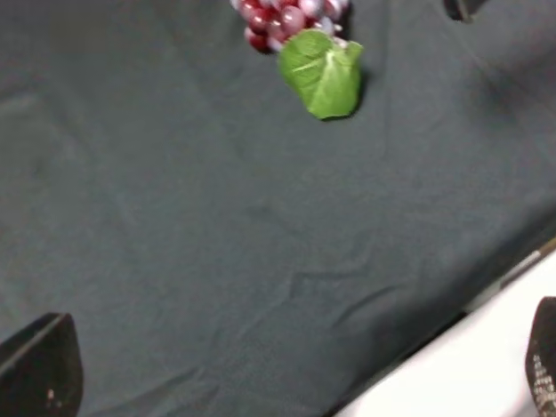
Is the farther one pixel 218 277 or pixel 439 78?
pixel 439 78

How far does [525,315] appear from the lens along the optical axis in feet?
1.350

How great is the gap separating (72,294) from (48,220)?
0.187ft

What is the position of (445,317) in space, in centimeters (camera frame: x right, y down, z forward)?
(12.6, 8.2, 41.0)

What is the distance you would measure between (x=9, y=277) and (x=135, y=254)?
0.088 metres

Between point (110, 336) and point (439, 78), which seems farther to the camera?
point (439, 78)

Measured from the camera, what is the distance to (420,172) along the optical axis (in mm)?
427

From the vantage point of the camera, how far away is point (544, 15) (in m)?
0.463

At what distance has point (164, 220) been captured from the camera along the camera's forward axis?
1.332ft

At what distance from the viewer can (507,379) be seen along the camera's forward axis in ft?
1.308

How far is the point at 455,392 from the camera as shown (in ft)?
1.294

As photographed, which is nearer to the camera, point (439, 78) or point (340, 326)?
point (340, 326)

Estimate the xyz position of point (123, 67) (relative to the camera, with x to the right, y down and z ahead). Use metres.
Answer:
(-0.121, -0.110, 0.425)

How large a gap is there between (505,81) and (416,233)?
15.1cm

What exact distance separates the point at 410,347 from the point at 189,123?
238 millimetres

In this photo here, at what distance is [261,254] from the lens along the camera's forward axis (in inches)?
15.96

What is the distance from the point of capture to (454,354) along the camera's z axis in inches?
15.75

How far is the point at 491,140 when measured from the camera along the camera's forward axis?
1.436ft

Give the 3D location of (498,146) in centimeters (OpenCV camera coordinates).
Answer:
(17.7, -5.0, 43.7)

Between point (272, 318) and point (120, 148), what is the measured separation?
172 mm
